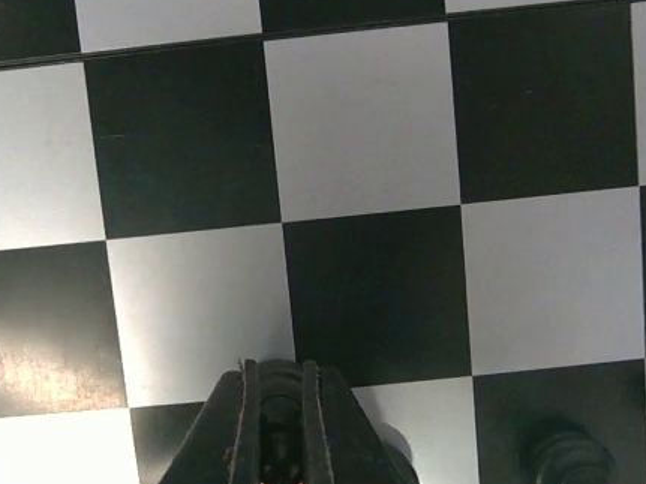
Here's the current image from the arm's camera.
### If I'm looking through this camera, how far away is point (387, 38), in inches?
3.9 inches

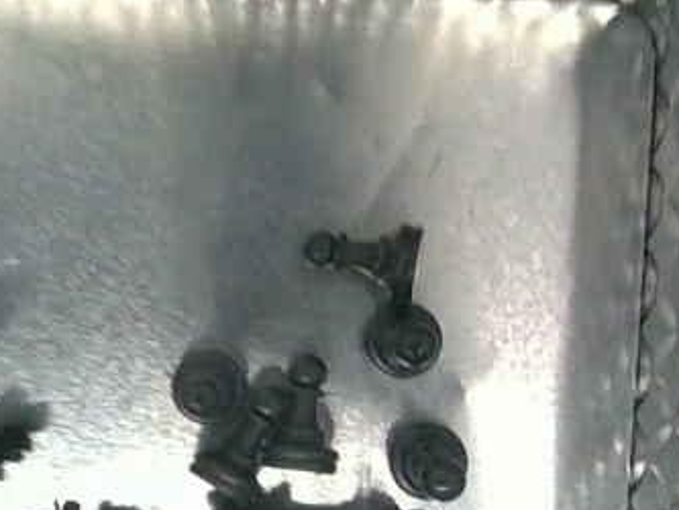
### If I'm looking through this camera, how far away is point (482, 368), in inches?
6.8 inches

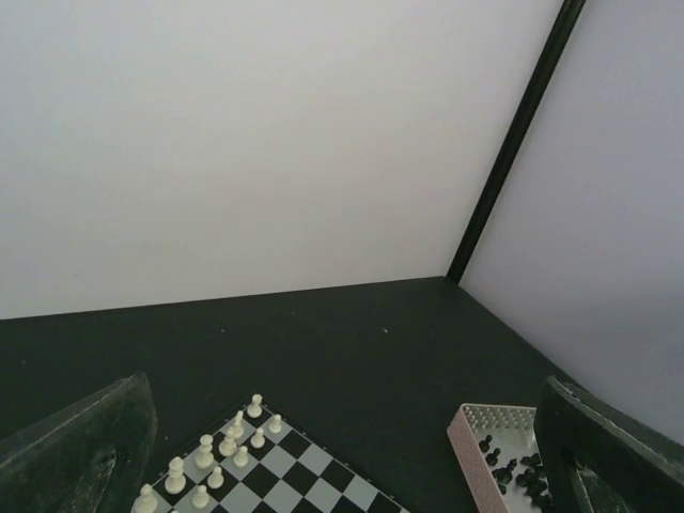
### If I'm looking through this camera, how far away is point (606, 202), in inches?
31.1 inches

